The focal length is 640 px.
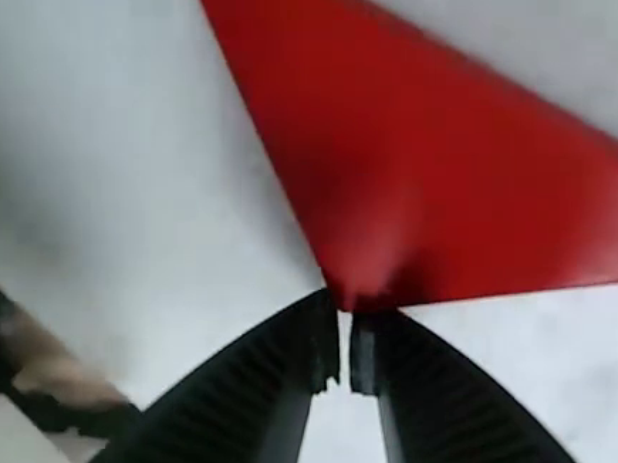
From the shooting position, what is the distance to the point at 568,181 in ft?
0.314

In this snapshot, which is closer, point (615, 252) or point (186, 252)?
point (615, 252)

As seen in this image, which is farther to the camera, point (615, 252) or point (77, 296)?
point (77, 296)

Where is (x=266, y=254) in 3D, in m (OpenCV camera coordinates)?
(-0.009, 0.005, 0.131)

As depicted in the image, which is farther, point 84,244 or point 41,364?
point 41,364

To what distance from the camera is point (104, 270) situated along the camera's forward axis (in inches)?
5.57

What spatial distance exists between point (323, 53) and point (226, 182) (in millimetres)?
37

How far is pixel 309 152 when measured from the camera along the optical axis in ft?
0.354

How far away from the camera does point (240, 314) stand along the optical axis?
142mm

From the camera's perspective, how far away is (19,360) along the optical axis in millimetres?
171

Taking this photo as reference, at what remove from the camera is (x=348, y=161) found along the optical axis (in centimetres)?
10.7

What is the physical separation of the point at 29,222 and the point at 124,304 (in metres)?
0.026

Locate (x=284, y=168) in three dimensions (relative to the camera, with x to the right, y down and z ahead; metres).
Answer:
(-0.004, -0.011, 0.111)

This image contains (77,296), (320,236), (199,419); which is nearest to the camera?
(199,419)

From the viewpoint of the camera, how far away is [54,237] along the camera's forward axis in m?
0.139

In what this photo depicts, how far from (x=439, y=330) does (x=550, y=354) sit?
22 millimetres

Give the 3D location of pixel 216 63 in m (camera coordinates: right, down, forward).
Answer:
(-0.016, -0.029, 0.110)

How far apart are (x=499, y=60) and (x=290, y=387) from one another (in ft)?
0.201

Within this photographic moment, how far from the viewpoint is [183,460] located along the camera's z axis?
89mm

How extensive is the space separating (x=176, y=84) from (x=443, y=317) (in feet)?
0.218

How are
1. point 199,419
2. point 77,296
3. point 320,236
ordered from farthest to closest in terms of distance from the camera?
point 77,296
point 320,236
point 199,419

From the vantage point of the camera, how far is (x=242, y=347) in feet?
0.368

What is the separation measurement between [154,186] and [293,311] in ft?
0.119
